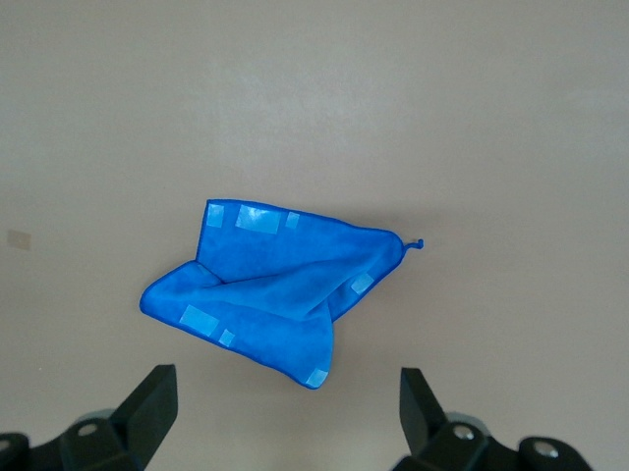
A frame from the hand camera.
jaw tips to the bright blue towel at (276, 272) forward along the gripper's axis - 14.2 inches
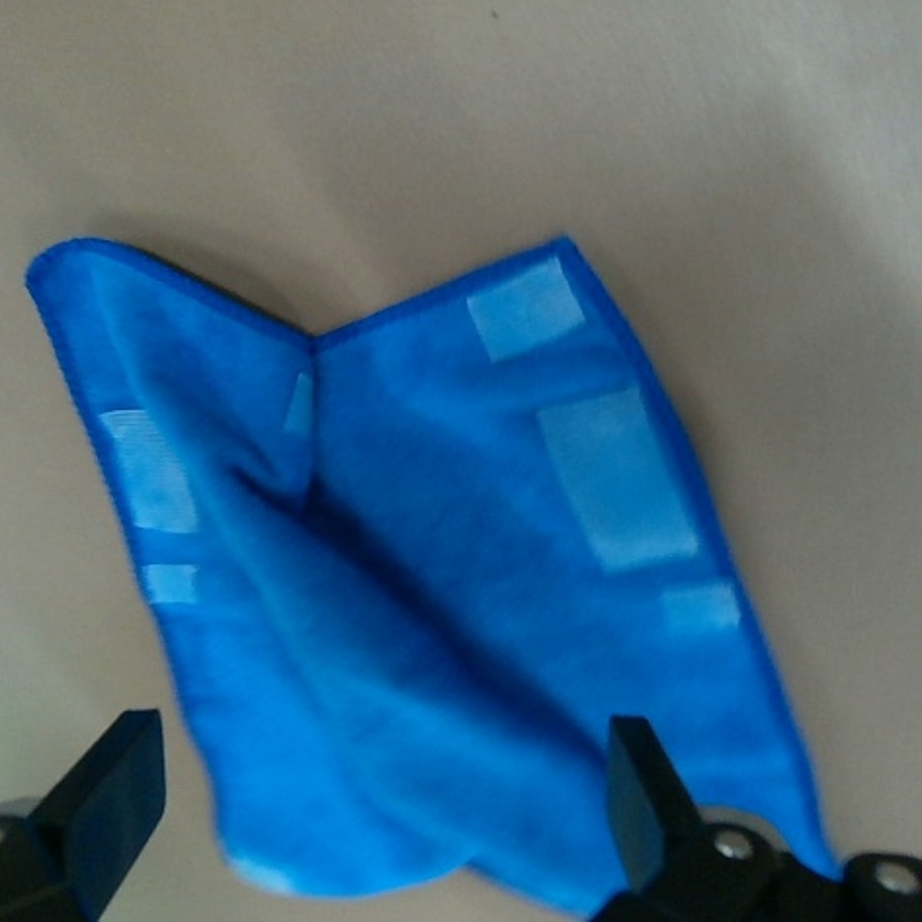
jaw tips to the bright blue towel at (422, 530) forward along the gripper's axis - 3.6 inches
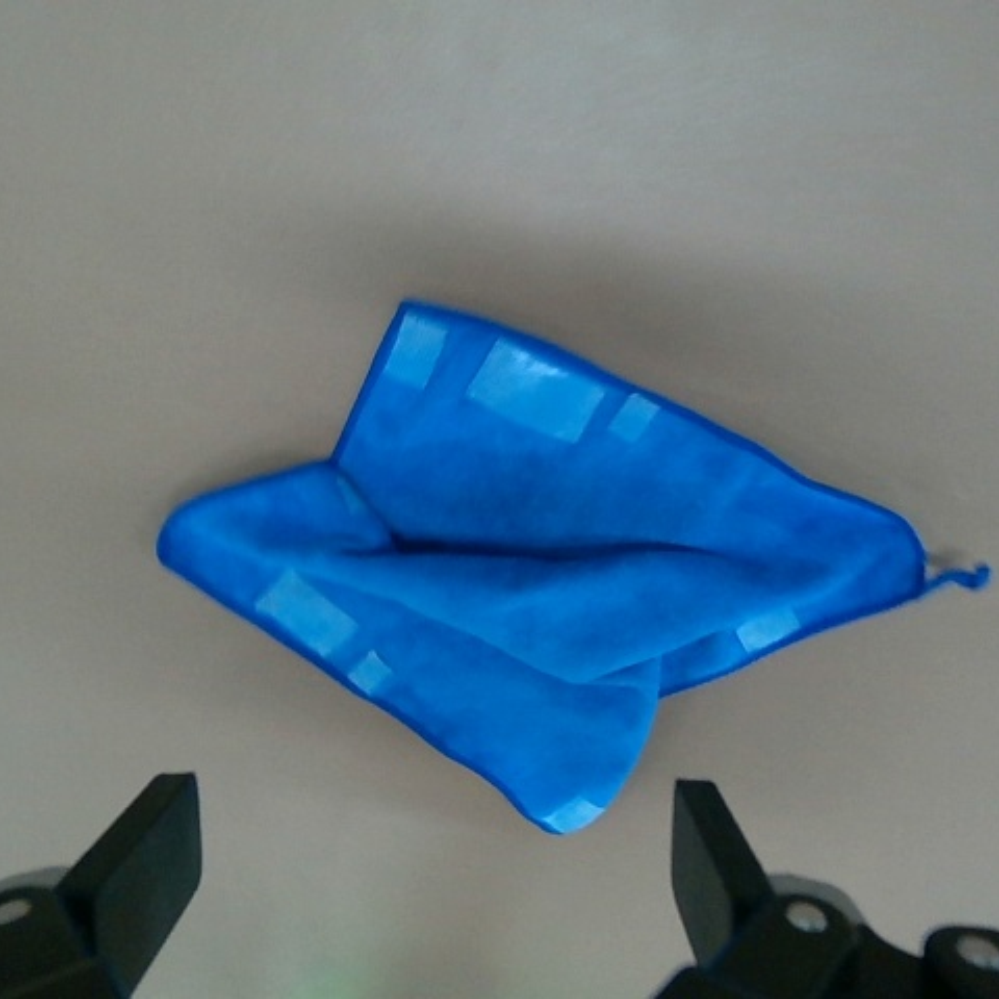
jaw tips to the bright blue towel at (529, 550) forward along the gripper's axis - 9.3 inches
